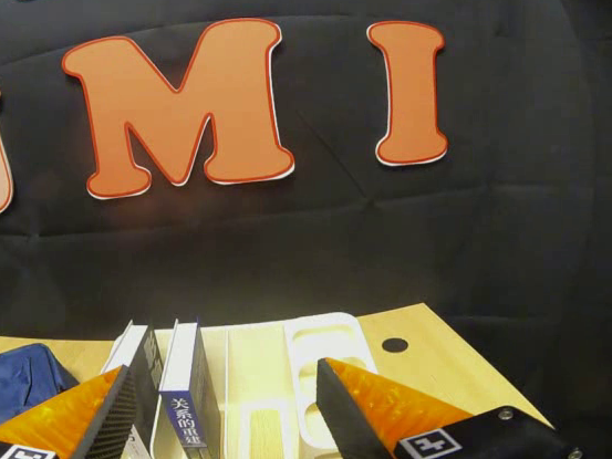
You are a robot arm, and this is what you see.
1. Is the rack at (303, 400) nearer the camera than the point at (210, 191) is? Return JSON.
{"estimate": true}
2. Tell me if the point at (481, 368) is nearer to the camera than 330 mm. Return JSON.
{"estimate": false}
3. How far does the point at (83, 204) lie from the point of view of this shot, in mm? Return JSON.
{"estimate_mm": 524}
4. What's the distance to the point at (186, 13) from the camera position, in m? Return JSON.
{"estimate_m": 0.436}
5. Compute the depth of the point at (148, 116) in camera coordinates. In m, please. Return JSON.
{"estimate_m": 0.486}
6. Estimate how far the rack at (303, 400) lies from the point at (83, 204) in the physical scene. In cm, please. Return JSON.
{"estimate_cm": 49.7}
